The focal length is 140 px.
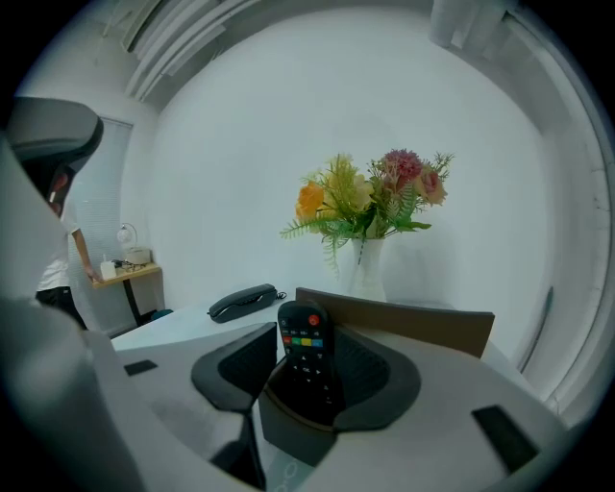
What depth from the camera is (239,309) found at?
0.331m

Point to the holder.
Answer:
(287,435)

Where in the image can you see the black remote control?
[306, 370]

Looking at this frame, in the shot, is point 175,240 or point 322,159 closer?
point 322,159

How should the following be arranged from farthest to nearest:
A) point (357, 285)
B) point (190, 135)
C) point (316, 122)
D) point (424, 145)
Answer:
point (190, 135)
point (316, 122)
point (424, 145)
point (357, 285)

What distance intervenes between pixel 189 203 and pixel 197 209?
106 millimetres

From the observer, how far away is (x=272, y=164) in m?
0.488

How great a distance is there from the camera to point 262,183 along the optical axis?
1.672ft

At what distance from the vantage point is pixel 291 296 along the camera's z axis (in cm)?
45.8

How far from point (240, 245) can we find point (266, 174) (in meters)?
0.305

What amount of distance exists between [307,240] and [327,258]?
90 mm

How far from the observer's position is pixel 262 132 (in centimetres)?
48.3

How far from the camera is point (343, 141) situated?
40.0 cm

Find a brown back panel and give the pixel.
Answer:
(412, 325)

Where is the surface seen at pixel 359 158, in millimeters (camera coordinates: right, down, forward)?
(163, -287, 394)

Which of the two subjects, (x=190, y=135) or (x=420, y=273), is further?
(x=190, y=135)

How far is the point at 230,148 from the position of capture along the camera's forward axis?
546 mm

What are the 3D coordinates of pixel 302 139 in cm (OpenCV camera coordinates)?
(-1.9, -39.0, 44.1)

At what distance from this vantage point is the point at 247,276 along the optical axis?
58.3cm

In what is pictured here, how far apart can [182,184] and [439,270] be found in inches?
53.35
